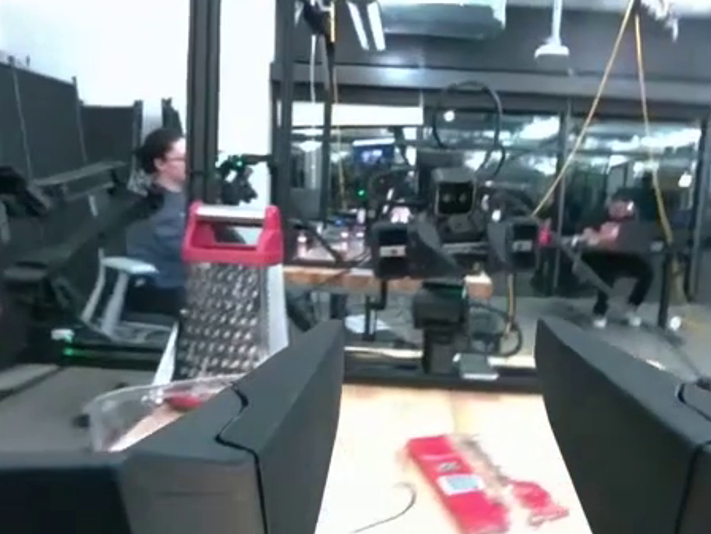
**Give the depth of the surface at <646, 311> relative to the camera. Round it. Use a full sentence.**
The surface at <646, 311> lies at roughly 4.3 m from the camera.

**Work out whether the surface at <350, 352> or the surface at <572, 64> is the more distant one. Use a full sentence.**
Of the surface at <350, 352> and the surface at <572, 64>, the more distant from the viewpoint is the surface at <572, 64>.

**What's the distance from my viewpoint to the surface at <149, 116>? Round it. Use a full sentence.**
Seen from the camera, the surface at <149, 116> lies at a depth of 3.9 m.

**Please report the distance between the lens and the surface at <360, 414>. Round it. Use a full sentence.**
From the lens, the surface at <360, 414> is about 0.7 m away.

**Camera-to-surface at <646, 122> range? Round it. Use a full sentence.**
Seen from the camera, the surface at <646, 122> lies at a depth of 4.4 m.

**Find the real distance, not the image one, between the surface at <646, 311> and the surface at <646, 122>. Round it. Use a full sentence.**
From the surface at <646, 311> to the surface at <646, 122> it is 1.7 m.

